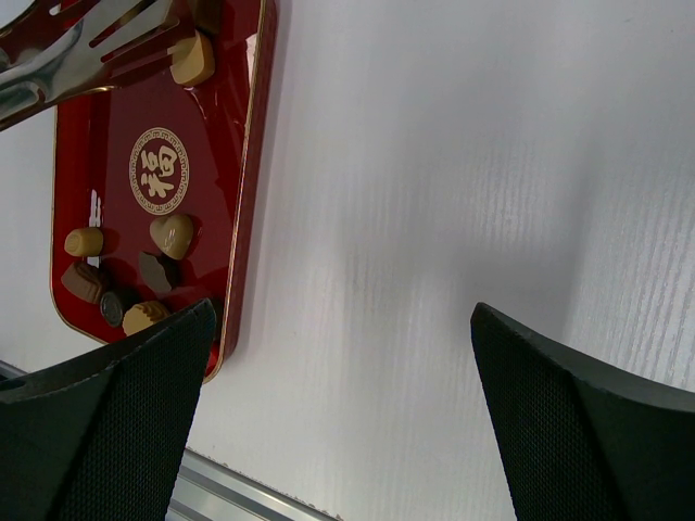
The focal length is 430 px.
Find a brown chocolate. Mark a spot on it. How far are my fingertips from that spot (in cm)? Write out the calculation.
Where the fingertips would meet: pixel (341, 311), depth ≈ 14.9 cm
Brown chocolate: pixel (88, 282), depth ≈ 28.9 cm
Forward = object depth − fingertip depth = 28.9 − 14.9 = 14.0 cm
Right of the fingertips ≈ -17.6 cm
Down from the fingertips ≈ -0.2 cm
Total distance = √(forward² + right² + down²) = √(14.0² + (-17.6)² + (-0.2)²) = 22.5 cm
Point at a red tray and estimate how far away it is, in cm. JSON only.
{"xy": [211, 122], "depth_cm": 24.9}
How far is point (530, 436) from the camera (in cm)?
10.2
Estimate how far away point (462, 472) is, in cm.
20.4
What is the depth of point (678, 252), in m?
0.157
